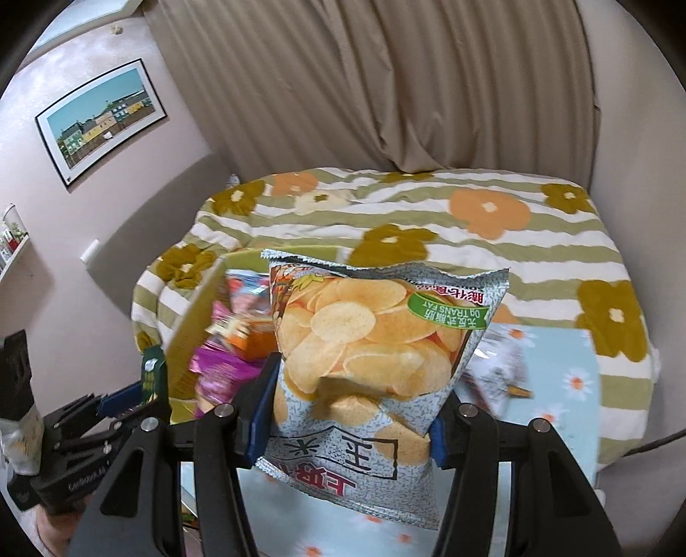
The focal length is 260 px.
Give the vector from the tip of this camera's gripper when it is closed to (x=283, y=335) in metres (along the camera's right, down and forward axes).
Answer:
(-0.022, -0.021, -0.037)

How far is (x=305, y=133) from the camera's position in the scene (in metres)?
1.245

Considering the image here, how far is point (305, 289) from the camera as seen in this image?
10.0 centimetres

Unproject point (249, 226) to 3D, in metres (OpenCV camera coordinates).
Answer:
(-0.446, -0.319, 1.173)

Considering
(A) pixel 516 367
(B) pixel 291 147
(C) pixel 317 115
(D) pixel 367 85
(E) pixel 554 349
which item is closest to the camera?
(A) pixel 516 367

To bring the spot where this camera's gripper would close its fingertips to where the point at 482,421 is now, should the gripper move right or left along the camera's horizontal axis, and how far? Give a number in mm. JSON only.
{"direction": "right", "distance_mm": 42}

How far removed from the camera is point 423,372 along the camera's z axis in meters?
0.074

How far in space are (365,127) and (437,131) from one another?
36.9 cm

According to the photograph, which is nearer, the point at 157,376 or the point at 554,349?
the point at 157,376

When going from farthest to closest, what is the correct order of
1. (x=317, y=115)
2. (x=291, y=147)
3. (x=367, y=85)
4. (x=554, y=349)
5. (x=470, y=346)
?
(x=291, y=147)
(x=317, y=115)
(x=367, y=85)
(x=554, y=349)
(x=470, y=346)

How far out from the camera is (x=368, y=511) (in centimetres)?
7.8

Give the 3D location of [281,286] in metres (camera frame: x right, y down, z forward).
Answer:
(-0.026, -0.003, 0.107)

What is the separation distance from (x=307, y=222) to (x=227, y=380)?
0.835 m

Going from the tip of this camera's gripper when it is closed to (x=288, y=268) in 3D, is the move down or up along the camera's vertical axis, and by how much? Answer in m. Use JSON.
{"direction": "up", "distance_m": 0.047}

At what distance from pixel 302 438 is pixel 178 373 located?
392 mm

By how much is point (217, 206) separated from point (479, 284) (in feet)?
4.469

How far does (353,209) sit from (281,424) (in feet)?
3.267

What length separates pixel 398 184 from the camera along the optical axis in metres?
1.015

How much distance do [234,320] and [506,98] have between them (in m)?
1.308

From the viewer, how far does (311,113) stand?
1.134 metres

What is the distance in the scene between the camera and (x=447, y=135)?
37.99 inches

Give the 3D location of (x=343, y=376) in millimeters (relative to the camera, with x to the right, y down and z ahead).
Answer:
(0, 24, 74)

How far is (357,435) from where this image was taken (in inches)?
3.05

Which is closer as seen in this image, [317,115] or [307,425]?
[307,425]

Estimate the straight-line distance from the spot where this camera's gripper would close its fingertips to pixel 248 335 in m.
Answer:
0.218

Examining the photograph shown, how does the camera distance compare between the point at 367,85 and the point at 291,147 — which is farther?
the point at 291,147

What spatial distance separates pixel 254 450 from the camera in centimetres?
6.5
